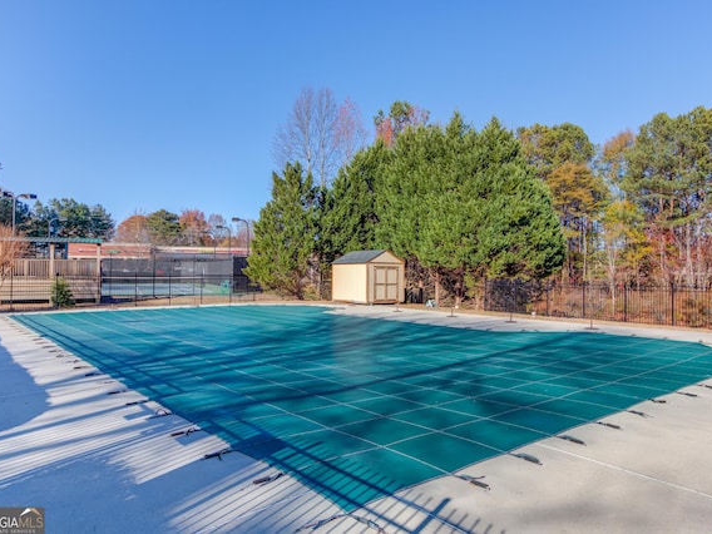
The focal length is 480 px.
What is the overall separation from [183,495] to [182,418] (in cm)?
206

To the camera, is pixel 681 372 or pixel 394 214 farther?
pixel 394 214

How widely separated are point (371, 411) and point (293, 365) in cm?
314

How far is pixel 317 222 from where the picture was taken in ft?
82.6

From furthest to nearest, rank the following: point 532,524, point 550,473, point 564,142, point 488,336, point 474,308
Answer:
point 564,142 → point 474,308 → point 488,336 → point 550,473 → point 532,524

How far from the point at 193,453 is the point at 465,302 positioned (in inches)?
743

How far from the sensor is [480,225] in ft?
64.3

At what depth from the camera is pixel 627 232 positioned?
90.5 feet

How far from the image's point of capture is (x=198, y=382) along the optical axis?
23.4 ft

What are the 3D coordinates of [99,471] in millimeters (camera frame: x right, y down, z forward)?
(-2066, 1653, 3882)

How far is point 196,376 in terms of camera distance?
7564 mm

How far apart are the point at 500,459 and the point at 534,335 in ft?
30.1

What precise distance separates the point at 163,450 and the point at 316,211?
71.5ft

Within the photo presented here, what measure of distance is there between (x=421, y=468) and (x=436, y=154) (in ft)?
65.4

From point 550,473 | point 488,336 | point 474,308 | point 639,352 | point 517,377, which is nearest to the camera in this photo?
point 550,473

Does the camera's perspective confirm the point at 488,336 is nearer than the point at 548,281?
Yes

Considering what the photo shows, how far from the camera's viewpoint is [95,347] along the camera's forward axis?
1038 cm

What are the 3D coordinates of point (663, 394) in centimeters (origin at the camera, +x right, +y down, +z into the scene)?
(425, 176, 647)

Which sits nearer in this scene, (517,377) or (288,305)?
(517,377)

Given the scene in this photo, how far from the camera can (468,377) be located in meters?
7.46

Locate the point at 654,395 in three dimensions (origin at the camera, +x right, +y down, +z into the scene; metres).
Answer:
(4.09, 1.76, 6.41)

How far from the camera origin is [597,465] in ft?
13.1

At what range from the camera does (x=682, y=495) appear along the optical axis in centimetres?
341
